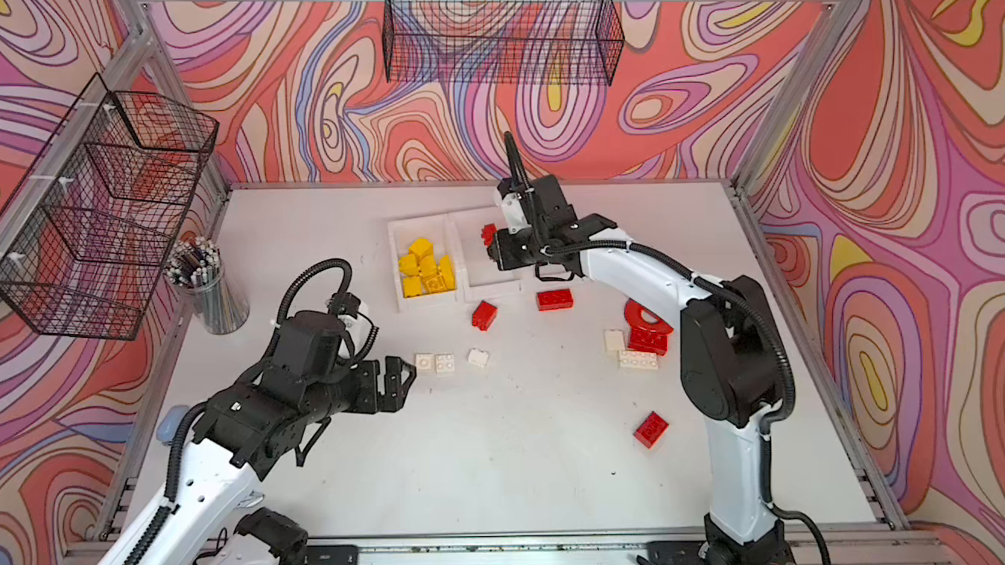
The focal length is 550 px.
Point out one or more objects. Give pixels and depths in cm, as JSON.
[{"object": "clear cup of pens", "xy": [195, 266], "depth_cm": 88.5}]
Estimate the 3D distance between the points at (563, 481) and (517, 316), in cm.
29.8
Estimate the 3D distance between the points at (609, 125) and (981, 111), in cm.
59.3
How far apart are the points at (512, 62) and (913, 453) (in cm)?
91.9
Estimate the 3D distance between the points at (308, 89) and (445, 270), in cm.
46.1
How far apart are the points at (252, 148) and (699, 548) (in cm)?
111.1
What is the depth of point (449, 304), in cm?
100.8
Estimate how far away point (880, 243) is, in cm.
87.3
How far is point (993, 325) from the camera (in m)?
0.685
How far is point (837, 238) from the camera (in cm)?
97.6
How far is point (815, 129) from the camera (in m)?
1.056
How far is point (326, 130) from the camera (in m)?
1.180
